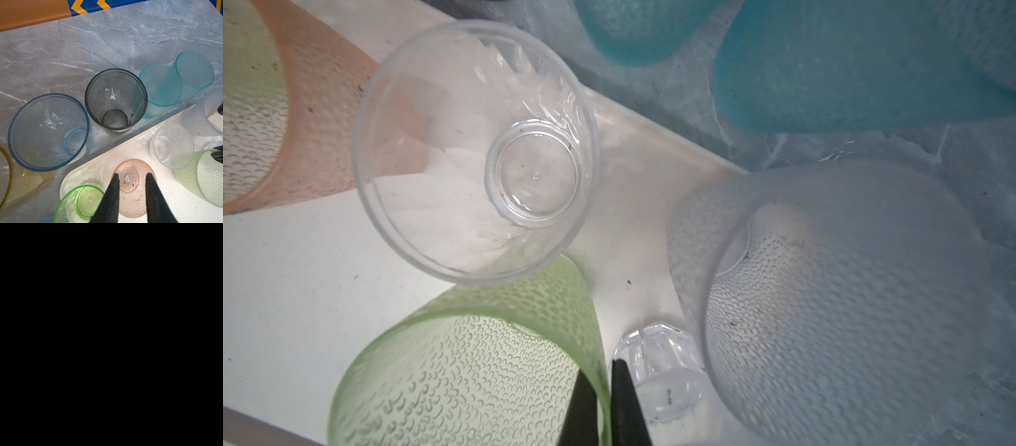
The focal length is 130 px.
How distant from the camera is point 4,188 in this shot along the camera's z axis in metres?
0.142

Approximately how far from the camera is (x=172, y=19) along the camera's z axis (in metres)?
0.409

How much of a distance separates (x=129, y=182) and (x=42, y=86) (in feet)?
0.931

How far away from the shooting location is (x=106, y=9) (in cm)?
44.3

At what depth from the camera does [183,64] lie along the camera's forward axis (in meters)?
0.217

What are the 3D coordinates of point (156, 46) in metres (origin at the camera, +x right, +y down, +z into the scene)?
(0.142, -0.190, 0.371)

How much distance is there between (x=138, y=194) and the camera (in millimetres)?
232

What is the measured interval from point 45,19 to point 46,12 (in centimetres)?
2.0

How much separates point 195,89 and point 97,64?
0.822 ft

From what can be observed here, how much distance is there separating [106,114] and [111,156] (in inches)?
3.53

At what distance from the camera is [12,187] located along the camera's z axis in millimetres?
141

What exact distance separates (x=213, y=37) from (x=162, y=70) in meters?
0.369

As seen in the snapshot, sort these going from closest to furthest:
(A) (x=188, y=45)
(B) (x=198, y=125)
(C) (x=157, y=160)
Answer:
(B) (x=198, y=125)
(C) (x=157, y=160)
(A) (x=188, y=45)

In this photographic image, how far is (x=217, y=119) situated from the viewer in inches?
4.75

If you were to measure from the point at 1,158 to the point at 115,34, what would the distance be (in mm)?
375

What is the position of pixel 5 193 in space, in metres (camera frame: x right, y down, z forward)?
(-0.098, 0.073, 0.140)

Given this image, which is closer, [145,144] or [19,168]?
[19,168]

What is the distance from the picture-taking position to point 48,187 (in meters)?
0.265

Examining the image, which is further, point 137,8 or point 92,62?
point 137,8

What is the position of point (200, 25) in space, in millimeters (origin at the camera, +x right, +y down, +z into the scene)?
(327, -295, 404)

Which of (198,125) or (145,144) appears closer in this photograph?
(198,125)

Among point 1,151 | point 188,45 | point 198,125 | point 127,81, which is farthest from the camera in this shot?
point 188,45

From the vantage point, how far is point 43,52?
1.181 feet
